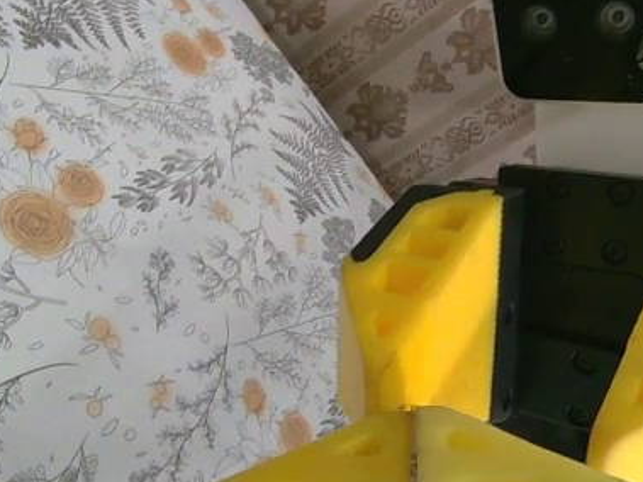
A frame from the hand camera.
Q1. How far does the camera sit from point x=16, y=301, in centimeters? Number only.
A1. 34.3

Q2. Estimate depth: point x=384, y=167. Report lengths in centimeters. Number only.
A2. 72.6

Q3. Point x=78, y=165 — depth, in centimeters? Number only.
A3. 40.8

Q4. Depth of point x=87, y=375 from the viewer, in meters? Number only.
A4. 0.353

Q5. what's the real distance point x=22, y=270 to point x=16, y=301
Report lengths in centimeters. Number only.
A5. 1.7

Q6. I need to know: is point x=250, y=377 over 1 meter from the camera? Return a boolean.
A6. false

